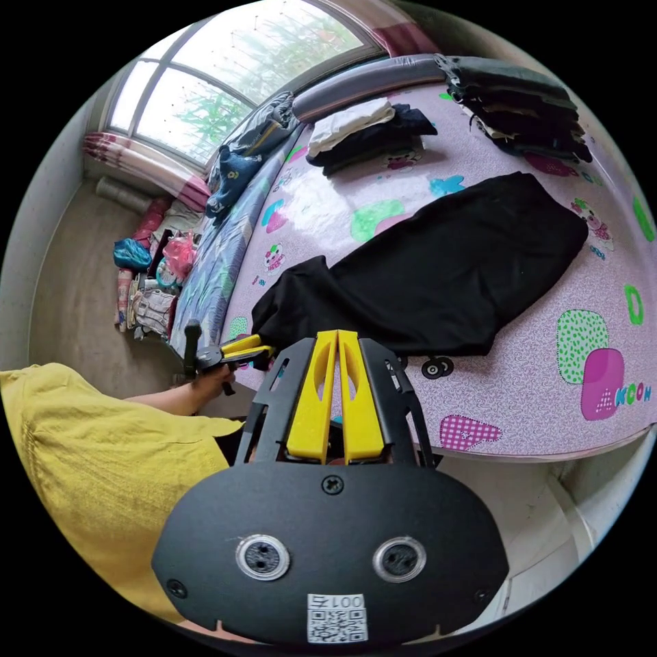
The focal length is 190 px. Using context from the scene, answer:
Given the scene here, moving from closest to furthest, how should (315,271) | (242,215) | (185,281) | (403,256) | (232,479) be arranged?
1. (232,479)
2. (403,256)
3. (315,271)
4. (242,215)
5. (185,281)

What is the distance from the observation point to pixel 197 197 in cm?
151.0

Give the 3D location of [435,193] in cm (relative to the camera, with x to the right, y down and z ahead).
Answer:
(22.1, -29.6, 30.1)

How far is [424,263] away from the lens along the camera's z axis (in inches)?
11.33

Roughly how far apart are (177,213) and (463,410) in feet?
9.57

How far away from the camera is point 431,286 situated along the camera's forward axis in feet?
0.91

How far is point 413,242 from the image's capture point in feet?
0.99

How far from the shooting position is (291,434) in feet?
0.21

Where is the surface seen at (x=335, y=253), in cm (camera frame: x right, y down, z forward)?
(1.2, -18.6, 41.8)

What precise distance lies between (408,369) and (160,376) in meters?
3.02

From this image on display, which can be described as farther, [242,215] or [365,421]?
[242,215]

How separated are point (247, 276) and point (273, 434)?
69.7 centimetres

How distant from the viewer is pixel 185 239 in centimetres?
106.1

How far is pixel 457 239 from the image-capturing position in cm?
25.6

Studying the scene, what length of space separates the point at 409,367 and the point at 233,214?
1.09 m

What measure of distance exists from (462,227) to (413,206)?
125 millimetres

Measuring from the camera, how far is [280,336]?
404mm

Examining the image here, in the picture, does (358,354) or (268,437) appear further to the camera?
(358,354)

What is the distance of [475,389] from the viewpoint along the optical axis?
0.22m

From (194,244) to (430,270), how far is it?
5.500ft

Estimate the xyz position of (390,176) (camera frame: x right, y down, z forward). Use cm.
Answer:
(15.1, -39.9, 37.2)

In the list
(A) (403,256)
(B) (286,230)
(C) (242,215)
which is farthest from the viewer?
(C) (242,215)
